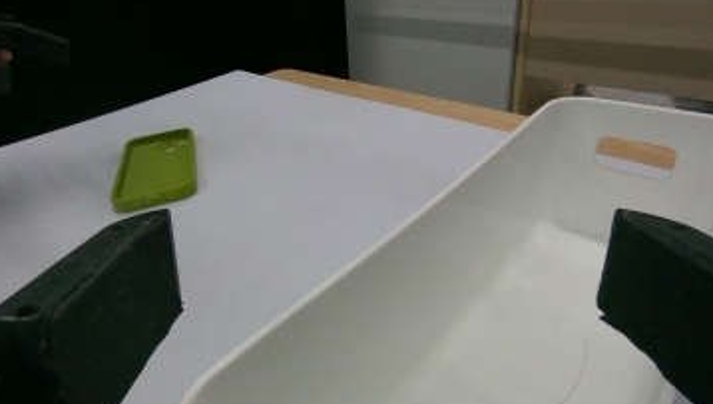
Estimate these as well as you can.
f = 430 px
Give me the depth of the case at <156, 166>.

It's 45.2 centimetres away.

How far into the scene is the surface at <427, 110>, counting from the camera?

Somewhere near 56.3 centimetres.

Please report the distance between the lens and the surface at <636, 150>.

It's roughly 43.3 centimetres from the lens.

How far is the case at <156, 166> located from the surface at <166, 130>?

About 11.0 centimetres.

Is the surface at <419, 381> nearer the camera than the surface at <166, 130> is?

Yes

